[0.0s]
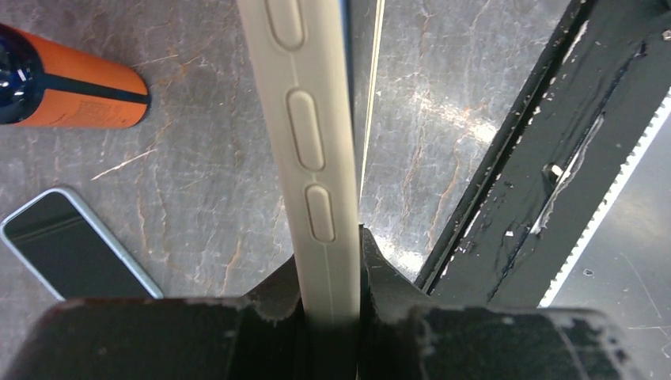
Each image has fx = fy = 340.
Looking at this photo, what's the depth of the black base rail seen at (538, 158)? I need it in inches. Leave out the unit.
13.7
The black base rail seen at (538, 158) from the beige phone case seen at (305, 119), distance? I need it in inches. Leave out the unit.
14.2
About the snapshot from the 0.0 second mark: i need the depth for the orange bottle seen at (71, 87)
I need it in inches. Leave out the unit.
8.3
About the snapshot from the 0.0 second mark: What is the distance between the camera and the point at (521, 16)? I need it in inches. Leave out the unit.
12.8
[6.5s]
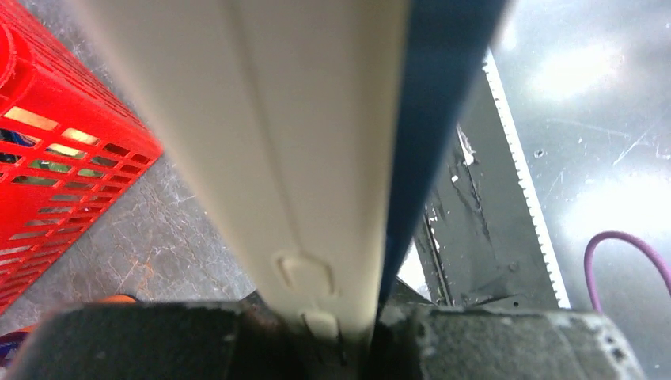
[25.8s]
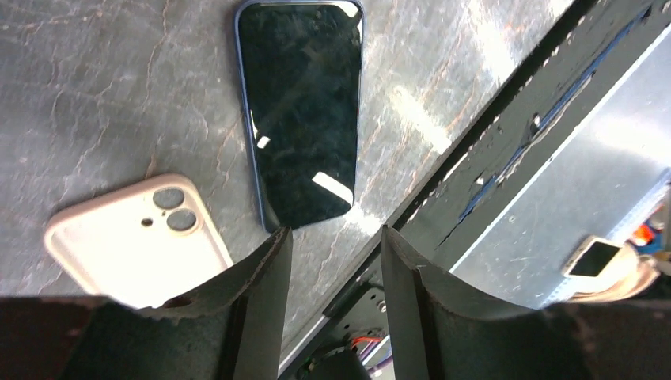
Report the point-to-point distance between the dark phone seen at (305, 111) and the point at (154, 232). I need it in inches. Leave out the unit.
4.5
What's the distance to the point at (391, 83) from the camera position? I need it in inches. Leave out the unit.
9.1
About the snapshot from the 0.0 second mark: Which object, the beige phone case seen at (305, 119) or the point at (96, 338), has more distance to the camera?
beige phone case seen at (305, 119)
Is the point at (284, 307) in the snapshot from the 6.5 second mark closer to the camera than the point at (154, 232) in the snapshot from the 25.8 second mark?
yes
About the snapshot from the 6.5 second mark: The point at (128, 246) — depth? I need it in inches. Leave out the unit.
15.1
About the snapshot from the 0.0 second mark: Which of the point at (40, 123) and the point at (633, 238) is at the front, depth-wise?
point at (40, 123)
